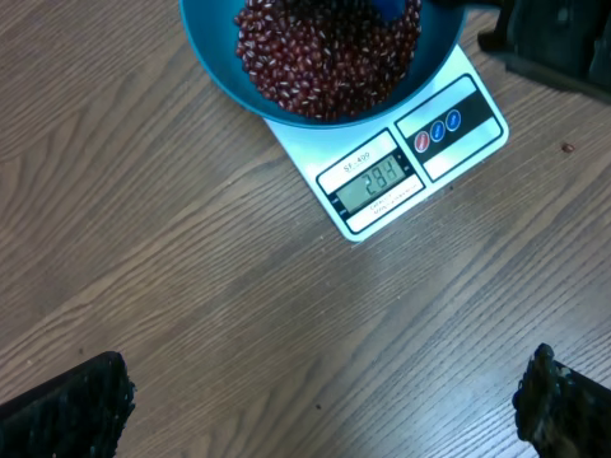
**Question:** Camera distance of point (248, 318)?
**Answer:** around 35.1 centimeters

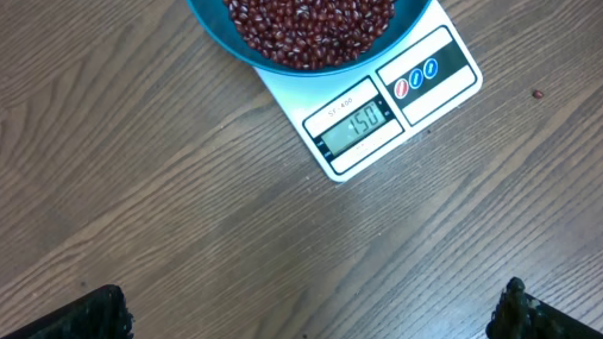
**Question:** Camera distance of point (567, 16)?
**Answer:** around 32.0 centimeters

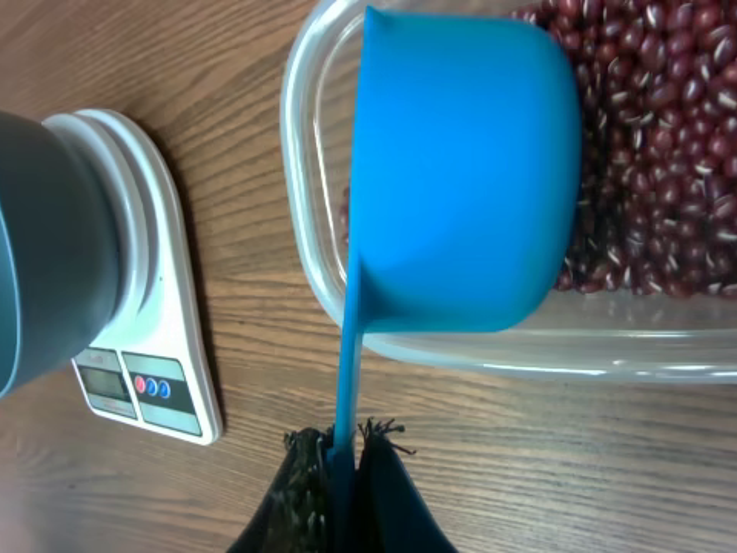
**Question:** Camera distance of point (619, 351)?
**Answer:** around 12.1 centimeters

